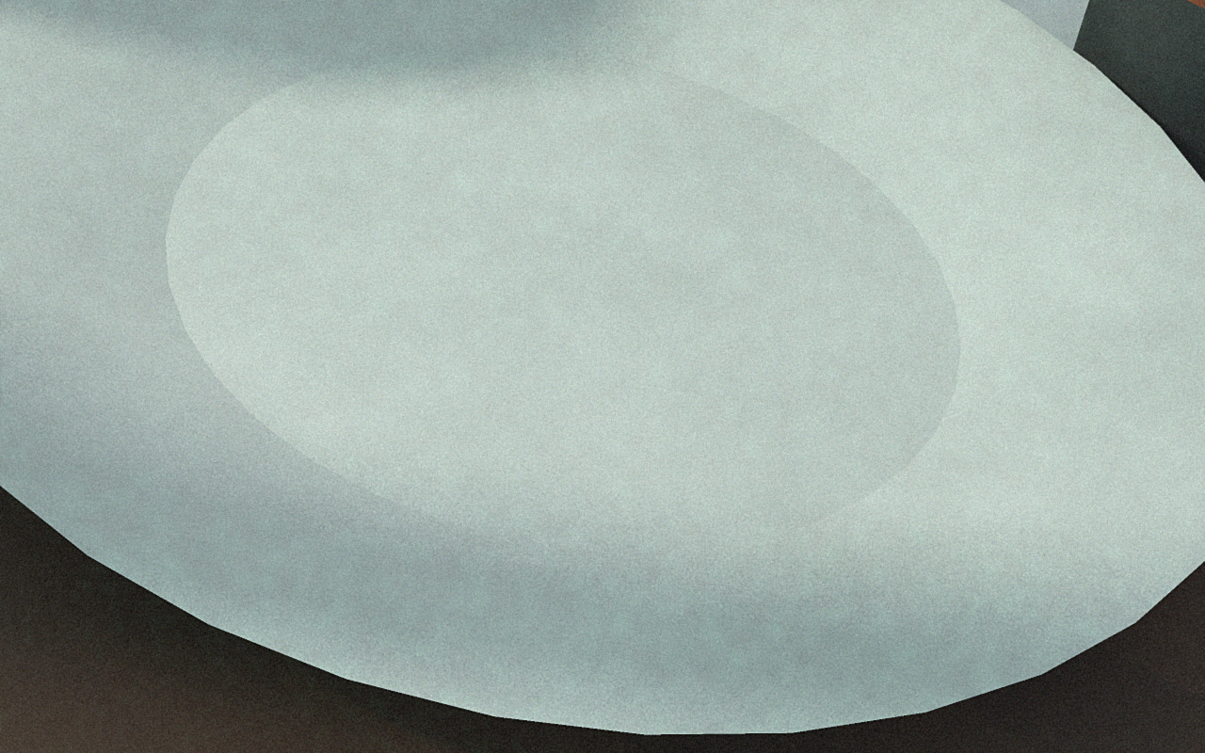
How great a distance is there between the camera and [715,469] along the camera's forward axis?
476 millimetres

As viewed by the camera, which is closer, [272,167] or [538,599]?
[538,599]

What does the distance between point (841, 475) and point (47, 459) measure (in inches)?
5.30

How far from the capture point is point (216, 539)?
0.428m

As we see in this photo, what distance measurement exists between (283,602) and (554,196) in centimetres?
13.5

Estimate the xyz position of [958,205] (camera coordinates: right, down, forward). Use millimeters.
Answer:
(69, -33, 542)

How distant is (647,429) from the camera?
0.481m

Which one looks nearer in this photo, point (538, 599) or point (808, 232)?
point (538, 599)

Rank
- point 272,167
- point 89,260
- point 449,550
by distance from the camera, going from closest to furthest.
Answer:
point 449,550 → point 89,260 → point 272,167

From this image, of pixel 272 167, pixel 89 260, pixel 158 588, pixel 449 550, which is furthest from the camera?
pixel 272 167

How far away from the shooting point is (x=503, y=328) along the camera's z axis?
49.5cm

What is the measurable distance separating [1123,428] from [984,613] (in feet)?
0.200

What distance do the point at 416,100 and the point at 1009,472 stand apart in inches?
5.58

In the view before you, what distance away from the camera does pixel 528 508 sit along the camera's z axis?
46.1 cm

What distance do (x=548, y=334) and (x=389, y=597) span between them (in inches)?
3.28

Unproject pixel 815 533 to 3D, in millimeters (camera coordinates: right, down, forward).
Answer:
(35, 26, 466)

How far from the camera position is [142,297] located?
1.582 feet

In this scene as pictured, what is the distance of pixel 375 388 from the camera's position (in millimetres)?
477

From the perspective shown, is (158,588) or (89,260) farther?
(89,260)

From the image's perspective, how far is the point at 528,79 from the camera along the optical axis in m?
0.556

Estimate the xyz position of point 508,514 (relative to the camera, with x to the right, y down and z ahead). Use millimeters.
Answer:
(-15, 22, 459)

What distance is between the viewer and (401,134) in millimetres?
535

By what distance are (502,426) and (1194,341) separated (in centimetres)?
12.8
